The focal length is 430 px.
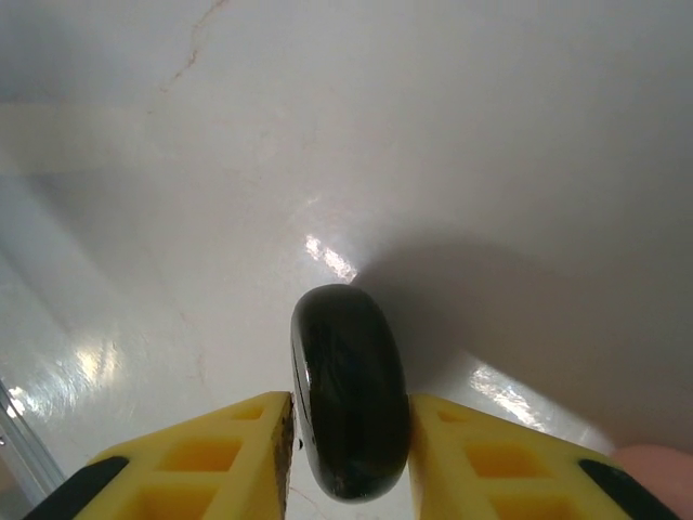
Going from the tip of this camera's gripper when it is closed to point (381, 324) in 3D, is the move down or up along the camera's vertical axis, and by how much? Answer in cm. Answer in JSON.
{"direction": "up", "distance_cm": 2.0}

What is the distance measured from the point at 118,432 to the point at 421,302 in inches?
8.98

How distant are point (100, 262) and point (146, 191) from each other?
6.3 centimetres

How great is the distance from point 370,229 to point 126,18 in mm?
117

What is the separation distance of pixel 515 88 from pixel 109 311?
0.209 m

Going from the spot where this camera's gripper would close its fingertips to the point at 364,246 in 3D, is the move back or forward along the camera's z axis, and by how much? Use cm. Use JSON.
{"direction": "forward", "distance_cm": 1.9}

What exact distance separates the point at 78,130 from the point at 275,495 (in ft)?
0.587

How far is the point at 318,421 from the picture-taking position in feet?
0.282

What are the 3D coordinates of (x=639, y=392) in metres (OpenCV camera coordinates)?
(0.059, 0.027, 0.084)

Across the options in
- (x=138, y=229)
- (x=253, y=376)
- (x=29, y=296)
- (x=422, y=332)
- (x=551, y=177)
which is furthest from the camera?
(x=29, y=296)

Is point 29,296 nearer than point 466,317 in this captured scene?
No

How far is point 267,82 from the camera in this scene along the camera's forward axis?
117 mm

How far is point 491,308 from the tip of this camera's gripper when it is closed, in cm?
4.0

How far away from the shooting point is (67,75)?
6.98 inches

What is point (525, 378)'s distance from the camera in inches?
3.80

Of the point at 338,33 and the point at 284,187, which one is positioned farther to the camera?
the point at 284,187

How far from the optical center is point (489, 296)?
97mm

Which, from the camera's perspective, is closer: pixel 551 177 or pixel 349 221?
pixel 551 177

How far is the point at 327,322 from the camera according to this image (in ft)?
0.299

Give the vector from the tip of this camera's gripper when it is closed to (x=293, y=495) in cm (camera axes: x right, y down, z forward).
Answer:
(-2.1, 5.7, 6.8)

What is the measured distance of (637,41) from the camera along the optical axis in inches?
2.76

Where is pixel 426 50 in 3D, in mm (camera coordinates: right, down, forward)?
(18, -44, 90)

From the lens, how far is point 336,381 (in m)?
0.085

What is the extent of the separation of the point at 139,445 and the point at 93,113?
0.156 metres

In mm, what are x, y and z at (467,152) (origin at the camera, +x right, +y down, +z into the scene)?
(27, -23, 91)

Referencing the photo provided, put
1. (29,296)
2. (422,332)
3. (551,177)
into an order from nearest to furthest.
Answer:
(551,177) < (422,332) < (29,296)

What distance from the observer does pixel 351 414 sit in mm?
83
